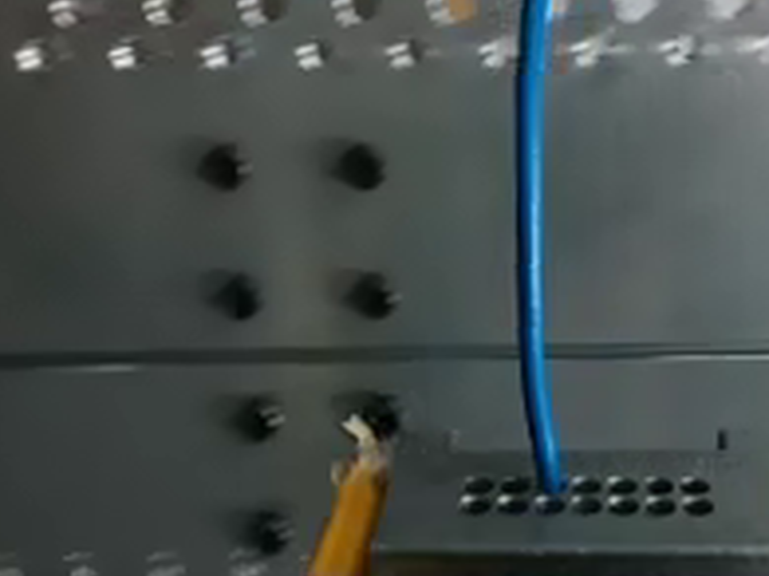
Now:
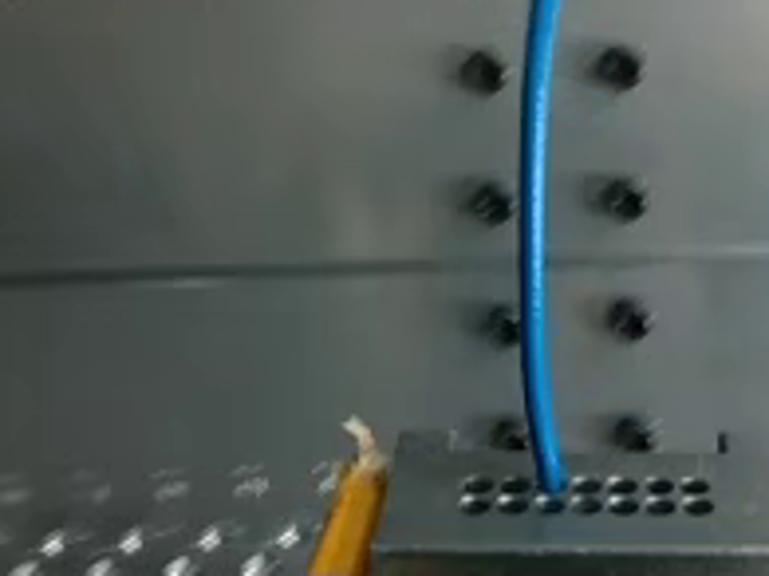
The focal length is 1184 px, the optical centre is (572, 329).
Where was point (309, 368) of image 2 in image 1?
[48, 458]
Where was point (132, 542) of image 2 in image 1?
out of view
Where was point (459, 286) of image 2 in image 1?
[201, 377]
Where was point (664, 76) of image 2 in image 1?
[404, 174]
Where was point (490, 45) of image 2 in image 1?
[226, 138]
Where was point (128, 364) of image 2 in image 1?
out of view
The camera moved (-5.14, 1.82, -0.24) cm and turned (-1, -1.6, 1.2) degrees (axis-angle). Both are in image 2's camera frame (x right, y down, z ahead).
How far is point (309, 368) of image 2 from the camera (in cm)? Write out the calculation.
Same point in image 1: (48, 458)
Lens distortion: small
With the camera's turn undone = (48, 458) rotated by (1, 1.6, -1.2) degrees = (91, 446)
Parallax in x = 91 - 309 = -218 px
Pixels from centre = 91 - 572 = -481 px
Depth = (focal length * move right - pixels from centre * move ahead) / parallax = (1184 * (-5.14) - (-481) * (-0.24)) / (-218) = (-6085.76 - 115.44) / (-218) = -6201.2 / (-218) = 28.4 cm
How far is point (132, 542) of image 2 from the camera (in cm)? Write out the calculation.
Same point in image 1: out of view, so can't triangulate
Depth by eye: about 30.3 cm
